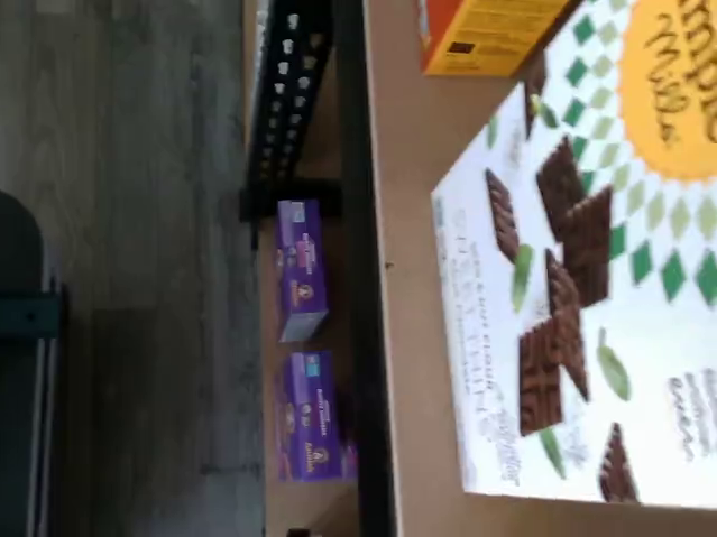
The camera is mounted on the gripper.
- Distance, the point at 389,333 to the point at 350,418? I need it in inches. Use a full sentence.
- The 3D distance between the point at 389,333 and the point at 350,418 comes to 23.5 in.
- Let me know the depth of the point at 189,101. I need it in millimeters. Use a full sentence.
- In this image, the depth of the point at 189,101 is roughly 1122 mm.
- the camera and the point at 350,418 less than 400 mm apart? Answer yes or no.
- No
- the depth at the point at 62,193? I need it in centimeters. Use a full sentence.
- The camera sees the point at 62,193 at a depth of 103.1 cm.
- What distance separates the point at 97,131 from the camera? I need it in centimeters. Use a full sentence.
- In camera coordinates, the point at 97,131 has a depth of 107.3 cm.
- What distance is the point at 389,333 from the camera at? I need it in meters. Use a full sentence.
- The distance between the lens and the point at 389,333 is 0.309 m.
